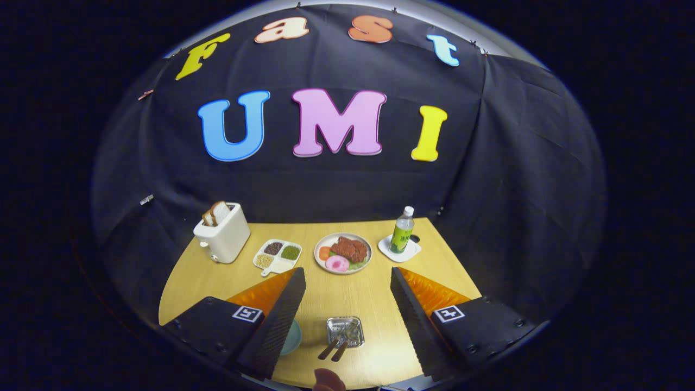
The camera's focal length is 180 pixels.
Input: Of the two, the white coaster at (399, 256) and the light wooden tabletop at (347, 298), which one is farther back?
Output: The white coaster
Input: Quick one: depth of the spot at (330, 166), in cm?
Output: About 71.3 cm
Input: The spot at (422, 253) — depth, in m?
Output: About 0.596 m
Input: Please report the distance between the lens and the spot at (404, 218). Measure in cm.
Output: About 52.6 cm
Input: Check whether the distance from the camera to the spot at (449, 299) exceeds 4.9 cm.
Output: Yep
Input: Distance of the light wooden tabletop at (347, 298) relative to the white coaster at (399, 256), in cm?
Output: About 24.5 cm
